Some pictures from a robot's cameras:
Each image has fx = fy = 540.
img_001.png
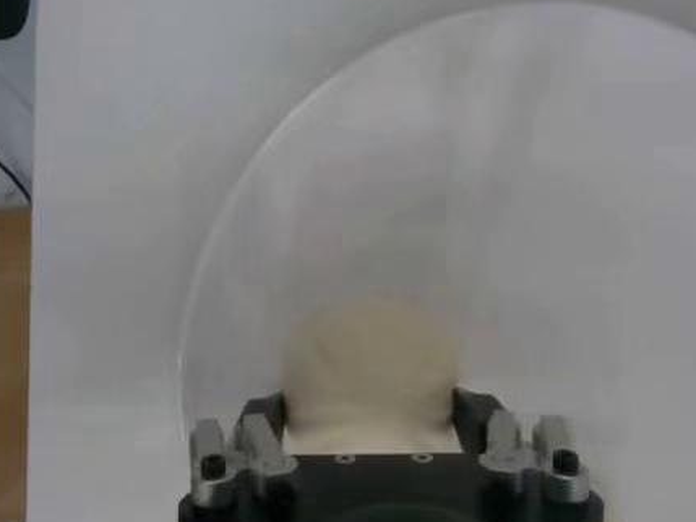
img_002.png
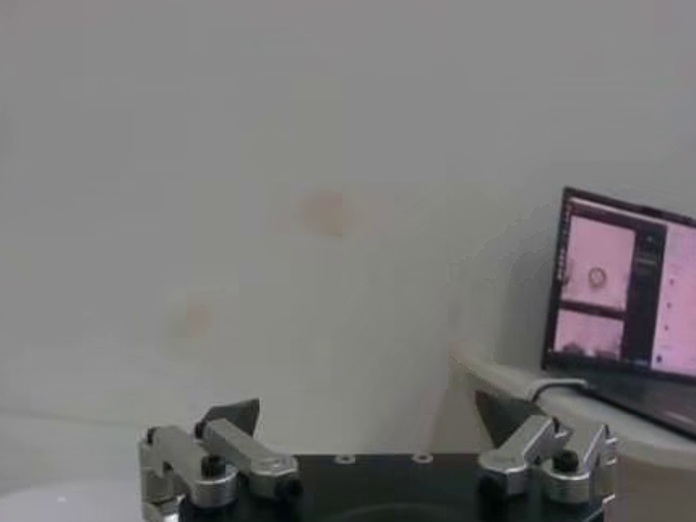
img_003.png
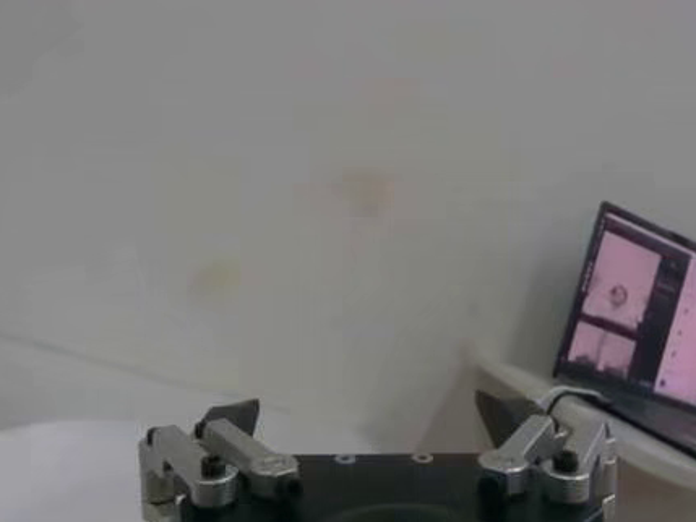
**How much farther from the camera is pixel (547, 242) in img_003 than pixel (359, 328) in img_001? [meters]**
0.562 m

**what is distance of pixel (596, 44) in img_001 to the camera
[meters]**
0.223 m

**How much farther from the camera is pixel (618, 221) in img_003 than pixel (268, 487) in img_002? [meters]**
0.605 m

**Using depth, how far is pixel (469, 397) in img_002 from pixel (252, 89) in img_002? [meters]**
0.534 m

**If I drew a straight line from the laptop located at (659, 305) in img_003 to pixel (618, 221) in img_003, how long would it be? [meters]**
0.143 m

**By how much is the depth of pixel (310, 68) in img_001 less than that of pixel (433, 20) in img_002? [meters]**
0.527 m

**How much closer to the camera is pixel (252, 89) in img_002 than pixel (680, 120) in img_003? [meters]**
0.121 m

